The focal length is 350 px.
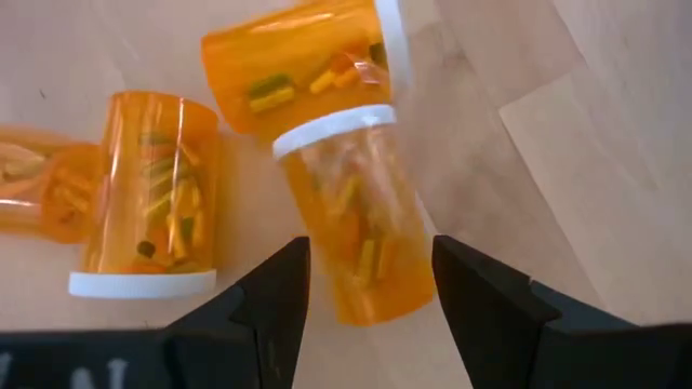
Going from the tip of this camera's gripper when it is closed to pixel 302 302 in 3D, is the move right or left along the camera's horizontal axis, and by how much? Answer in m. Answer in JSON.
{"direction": "left", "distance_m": 0.022}

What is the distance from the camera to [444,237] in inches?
4.17

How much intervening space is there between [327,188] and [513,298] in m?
0.063

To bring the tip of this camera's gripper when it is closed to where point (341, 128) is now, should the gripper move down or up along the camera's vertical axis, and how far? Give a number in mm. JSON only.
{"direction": "up", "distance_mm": 39}

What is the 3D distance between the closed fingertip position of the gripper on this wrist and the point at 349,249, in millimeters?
11

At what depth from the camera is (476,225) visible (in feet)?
0.481

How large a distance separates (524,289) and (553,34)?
0.134 m

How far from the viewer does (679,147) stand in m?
0.148

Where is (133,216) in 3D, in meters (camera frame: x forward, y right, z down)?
(0.115, -0.070, 0.007)

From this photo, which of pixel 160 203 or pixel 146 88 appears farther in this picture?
pixel 146 88

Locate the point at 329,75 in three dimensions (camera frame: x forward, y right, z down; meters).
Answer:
(0.118, -0.005, -0.041)

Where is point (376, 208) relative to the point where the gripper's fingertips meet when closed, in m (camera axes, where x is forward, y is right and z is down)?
(0.005, 0.000, -0.014)

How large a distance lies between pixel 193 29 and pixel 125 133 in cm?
6.4

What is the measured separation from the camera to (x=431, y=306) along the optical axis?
14.4 centimetres

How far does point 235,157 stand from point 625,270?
0.171m

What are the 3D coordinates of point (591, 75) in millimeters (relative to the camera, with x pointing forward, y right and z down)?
(151, 108, -52)

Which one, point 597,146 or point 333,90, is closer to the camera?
point 333,90

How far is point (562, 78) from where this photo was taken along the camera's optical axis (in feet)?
0.497

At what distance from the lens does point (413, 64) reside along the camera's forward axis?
15.3 centimetres

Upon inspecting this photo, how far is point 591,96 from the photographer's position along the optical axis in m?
0.151

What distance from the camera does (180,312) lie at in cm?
14.5

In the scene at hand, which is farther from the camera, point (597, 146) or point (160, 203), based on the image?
point (597, 146)

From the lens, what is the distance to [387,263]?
0.380 ft

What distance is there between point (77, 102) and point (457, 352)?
0.195 metres
